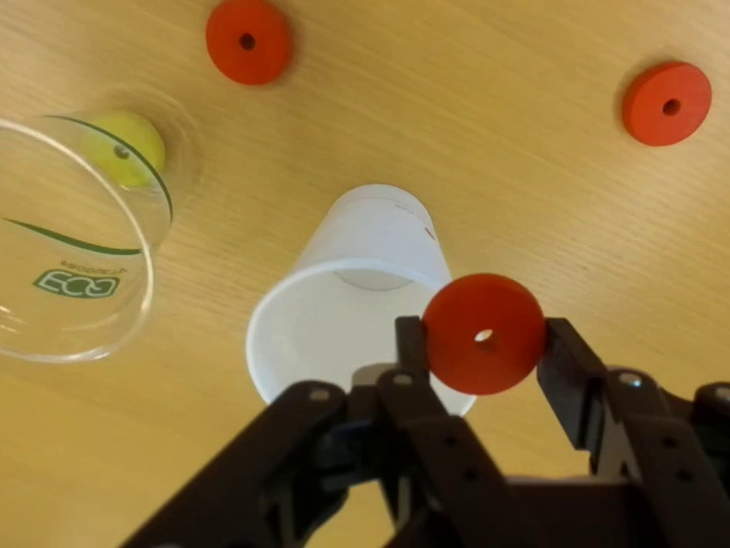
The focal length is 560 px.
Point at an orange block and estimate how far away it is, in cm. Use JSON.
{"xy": [483, 307], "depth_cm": 16.0}
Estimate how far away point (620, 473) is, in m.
0.10
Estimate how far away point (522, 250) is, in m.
0.30
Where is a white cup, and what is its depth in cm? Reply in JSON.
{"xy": [376, 236], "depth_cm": 20.9}
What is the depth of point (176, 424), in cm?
38.6
